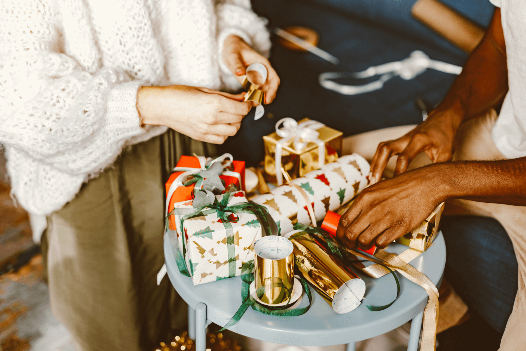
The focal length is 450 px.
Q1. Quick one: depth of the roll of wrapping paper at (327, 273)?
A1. The camera is 61.3 centimeters from the roll of wrapping paper at (327, 273).

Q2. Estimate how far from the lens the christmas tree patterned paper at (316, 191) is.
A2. Depth: 74.3 centimeters.

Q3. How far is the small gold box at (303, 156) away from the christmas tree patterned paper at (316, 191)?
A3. I'd say 9.1 centimeters.

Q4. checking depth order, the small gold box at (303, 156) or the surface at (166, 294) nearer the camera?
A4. Looks like the small gold box at (303, 156).

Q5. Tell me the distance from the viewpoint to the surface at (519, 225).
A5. I'd estimate 80.5 centimeters.

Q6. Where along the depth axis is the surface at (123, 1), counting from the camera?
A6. Approximately 67.2 centimeters.

